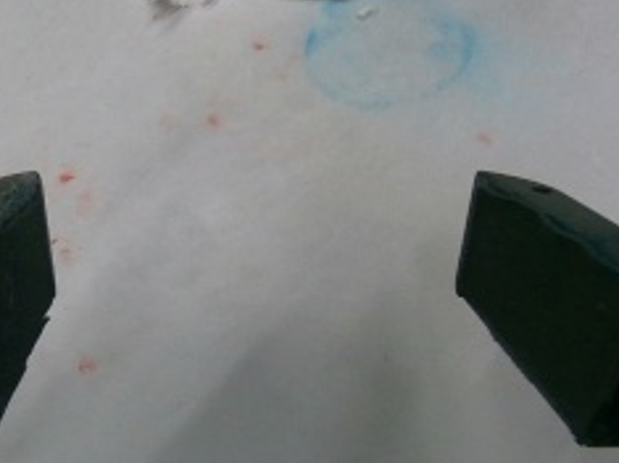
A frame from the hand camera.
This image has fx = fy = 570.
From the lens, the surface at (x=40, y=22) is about 19.2 centimetres away.
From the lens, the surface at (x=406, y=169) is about 14.2 centimetres away.
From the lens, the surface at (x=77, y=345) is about 12.9 centimetres away.
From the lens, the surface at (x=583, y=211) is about 8.9 centimetres away.
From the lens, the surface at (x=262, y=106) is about 15.8 centimetres away.
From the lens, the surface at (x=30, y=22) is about 19.3 centimetres away.
